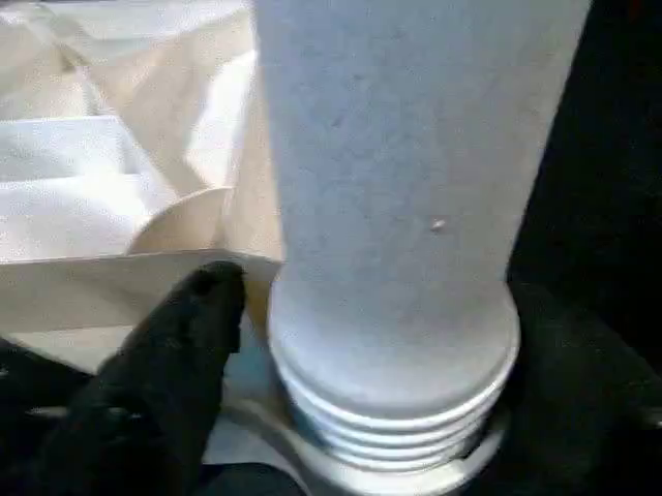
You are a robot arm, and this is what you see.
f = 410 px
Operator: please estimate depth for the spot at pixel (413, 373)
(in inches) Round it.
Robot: 3 in.
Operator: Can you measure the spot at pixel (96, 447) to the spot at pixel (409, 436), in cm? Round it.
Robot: 5 cm.
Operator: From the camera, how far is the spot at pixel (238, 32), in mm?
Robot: 364 mm.
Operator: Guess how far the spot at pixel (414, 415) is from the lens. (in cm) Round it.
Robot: 7 cm.
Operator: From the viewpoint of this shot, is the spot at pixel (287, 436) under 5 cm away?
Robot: No.
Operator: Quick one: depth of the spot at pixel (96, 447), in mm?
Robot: 52 mm.
